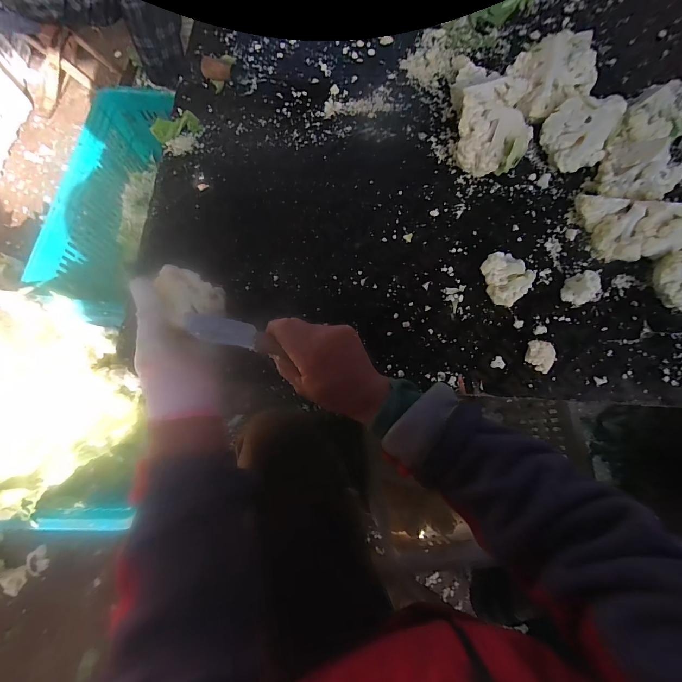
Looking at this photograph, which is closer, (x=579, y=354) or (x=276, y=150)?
(x=579, y=354)

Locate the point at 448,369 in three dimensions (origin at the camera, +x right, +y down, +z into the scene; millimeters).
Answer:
(163, 43, 496)

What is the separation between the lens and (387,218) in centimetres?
55.2

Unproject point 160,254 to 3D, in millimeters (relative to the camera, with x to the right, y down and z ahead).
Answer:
(-286, -137, 522)

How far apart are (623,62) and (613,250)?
0.49m

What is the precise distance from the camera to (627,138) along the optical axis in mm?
560

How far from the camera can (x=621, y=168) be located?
0.53 meters

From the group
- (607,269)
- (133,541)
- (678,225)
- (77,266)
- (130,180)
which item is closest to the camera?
(133,541)

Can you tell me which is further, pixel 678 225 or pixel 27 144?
pixel 27 144

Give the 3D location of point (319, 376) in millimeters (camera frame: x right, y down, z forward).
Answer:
(-21, 34, 317)

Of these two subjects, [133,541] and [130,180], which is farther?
[130,180]

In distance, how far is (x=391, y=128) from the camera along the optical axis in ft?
1.97

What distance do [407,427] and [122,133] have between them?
0.99m

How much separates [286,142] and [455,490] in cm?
60.8

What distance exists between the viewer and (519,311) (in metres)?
0.52

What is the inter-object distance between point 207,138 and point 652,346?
2.726 feet

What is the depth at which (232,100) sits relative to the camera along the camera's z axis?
2.019 ft

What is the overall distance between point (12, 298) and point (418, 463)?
73.0 cm

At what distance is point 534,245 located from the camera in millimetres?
553

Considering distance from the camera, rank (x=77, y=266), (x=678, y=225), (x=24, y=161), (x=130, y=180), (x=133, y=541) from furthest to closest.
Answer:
(x=24, y=161) → (x=130, y=180) → (x=77, y=266) → (x=678, y=225) → (x=133, y=541)

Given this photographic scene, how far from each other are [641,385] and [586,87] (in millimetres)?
501

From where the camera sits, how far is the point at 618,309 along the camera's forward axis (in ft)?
1.77

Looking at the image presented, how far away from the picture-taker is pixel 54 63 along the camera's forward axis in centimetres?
96.2
